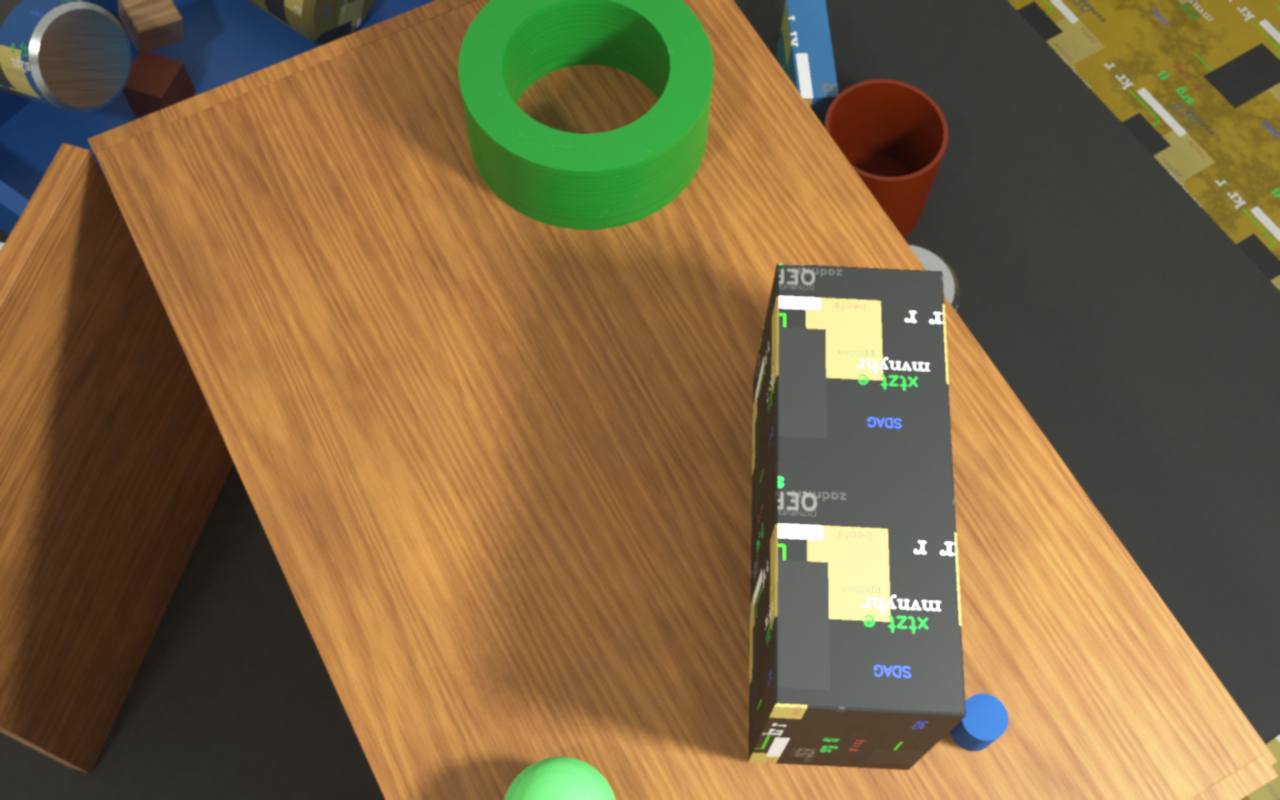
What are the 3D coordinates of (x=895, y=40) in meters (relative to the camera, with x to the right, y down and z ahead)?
(0.203, -0.286, 1.106)

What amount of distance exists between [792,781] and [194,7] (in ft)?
2.745

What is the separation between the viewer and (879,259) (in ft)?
2.107

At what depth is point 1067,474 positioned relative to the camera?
598 mm

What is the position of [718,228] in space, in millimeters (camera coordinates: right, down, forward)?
(37, -80, 648)

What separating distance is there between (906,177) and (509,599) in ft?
1.645

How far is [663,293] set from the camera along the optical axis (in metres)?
0.633

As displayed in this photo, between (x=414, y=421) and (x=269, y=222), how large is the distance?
0.409 ft

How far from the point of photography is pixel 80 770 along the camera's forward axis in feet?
2.798

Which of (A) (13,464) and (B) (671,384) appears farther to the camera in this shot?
(A) (13,464)

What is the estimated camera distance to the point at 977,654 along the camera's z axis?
564 mm

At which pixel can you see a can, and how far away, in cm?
(63, 53), 92.8 cm

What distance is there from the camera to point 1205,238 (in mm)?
1033

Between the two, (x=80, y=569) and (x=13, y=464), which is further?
(x=80, y=569)

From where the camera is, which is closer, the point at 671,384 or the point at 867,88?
the point at 671,384

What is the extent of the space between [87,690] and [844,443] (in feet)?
1.760

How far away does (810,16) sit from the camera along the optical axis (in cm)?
102.1

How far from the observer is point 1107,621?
22.49 inches
